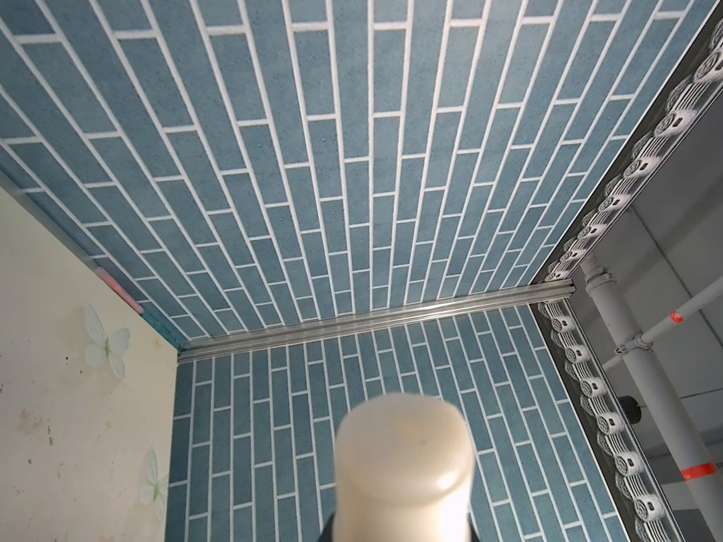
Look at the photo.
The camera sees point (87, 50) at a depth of 40.0 cm.
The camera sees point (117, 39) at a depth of 39.6 cm.
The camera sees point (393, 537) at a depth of 5.1 cm.
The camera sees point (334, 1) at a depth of 39.2 cm.
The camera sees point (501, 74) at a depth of 46.4 cm.
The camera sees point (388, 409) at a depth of 6.2 cm.
